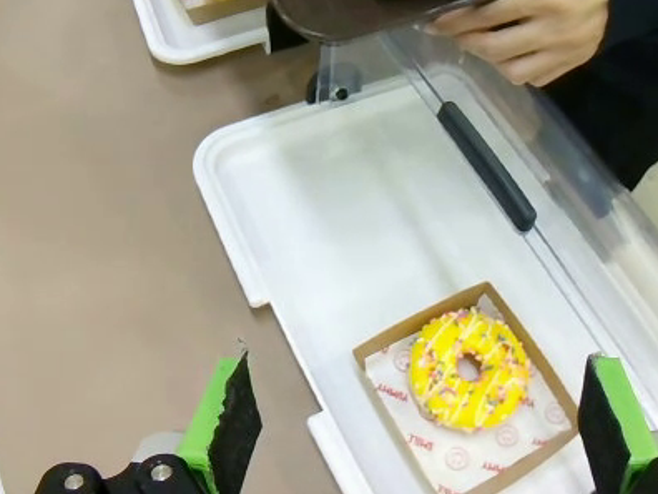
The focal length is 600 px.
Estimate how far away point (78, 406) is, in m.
0.41
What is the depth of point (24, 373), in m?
0.42
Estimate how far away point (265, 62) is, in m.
0.63
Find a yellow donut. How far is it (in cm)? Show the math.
Pixel: (459, 403)
Opposite edges: (409, 378), (526, 361)
Apparent span = √((526 - 409)² + (378 - 361)²) = 118 px
Physical span ≈ 9.1 cm
Depth = focal length × physical span / apparent span = 600 × 9.1 / 118 = 46.3 cm
